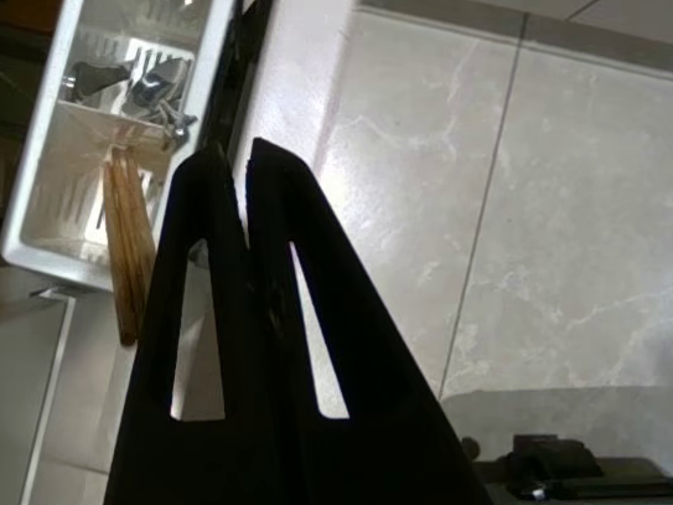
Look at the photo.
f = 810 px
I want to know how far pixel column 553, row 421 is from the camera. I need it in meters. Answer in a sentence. The distance between the lens and pixel column 553, row 421 is 1.001 m.
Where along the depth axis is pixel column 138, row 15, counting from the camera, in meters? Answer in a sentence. The depth of pixel column 138, row 15 is 0.400 m.
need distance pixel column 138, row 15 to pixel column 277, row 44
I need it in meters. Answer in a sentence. Taking depth into account, pixel column 138, row 15 and pixel column 277, row 44 are 0.252 m apart.
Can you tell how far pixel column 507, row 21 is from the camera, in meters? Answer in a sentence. The depth of pixel column 507, row 21 is 0.959 m.
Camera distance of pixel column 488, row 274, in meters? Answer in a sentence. Along the camera's viewing axis, pixel column 488, row 274 is 0.982 m out.
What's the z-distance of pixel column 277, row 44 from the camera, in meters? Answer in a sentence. The distance from the camera to pixel column 277, row 44 is 0.176 m.
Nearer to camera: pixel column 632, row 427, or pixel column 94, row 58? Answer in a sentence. Between pixel column 632, row 427 and pixel column 94, row 58, the one more in the foreground is pixel column 94, row 58.
